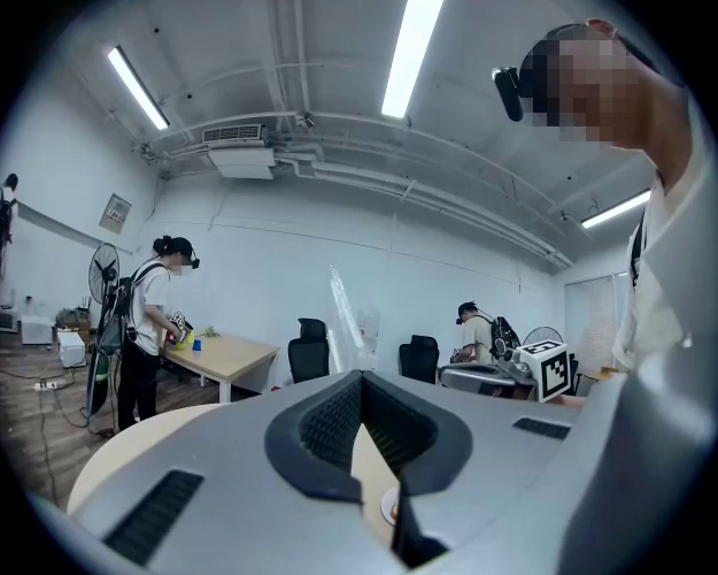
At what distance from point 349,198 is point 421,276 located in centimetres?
140.6

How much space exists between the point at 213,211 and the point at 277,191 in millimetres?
1027

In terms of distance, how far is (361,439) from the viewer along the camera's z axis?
546mm

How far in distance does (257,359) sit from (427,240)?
2332 mm

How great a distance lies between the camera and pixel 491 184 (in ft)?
6.224

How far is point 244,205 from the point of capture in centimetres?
203.6

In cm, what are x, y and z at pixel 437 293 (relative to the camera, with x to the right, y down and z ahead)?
(99.5, 8.0, 210.3)

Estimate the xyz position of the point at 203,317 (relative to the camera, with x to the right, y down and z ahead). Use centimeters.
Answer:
(-196.9, 38.5, 174.6)

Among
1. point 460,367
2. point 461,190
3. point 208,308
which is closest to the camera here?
point 460,367

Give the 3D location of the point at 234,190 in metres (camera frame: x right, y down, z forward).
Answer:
(-1.842, -1.455, 2.056)

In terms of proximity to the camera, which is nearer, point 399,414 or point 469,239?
point 399,414

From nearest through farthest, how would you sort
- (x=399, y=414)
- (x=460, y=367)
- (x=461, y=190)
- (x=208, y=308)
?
(x=399, y=414) < (x=460, y=367) < (x=208, y=308) < (x=461, y=190)

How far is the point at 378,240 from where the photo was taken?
83.93 inches

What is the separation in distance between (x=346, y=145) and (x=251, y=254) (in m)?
1.775

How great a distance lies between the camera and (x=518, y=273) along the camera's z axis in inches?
93.20

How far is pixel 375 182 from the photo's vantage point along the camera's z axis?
1.826 m

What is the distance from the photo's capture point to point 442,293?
211.3cm

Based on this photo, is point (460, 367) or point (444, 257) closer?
point (460, 367)

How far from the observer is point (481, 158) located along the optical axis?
1441 millimetres

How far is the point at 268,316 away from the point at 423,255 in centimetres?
205.0

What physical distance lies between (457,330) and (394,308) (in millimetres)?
928

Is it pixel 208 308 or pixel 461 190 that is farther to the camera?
pixel 461 190

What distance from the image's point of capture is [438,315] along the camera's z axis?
205.5cm
